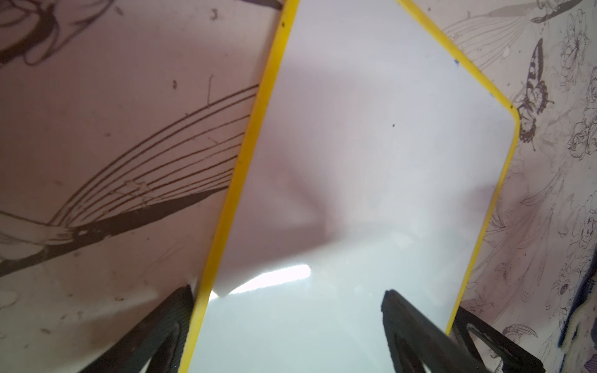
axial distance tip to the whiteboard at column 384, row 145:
5.4 cm.
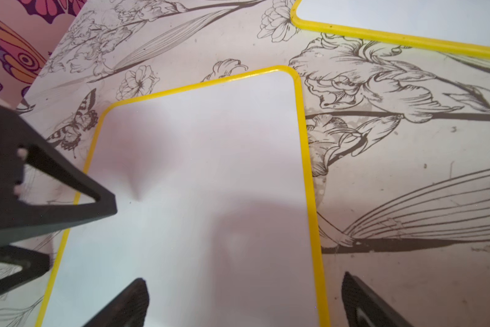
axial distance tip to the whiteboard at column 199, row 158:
10.1 cm.
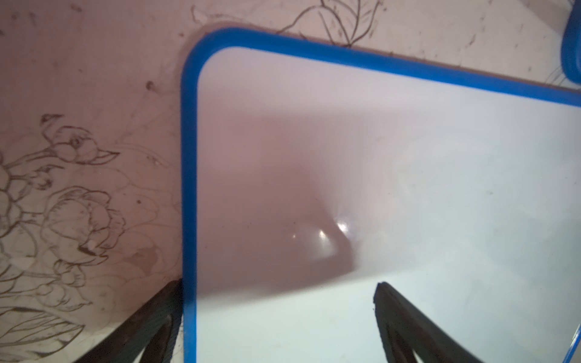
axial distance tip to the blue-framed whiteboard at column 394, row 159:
2.9 cm.
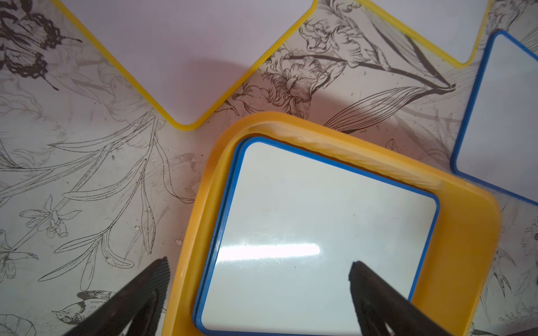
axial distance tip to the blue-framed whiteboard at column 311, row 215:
11.4 cm.
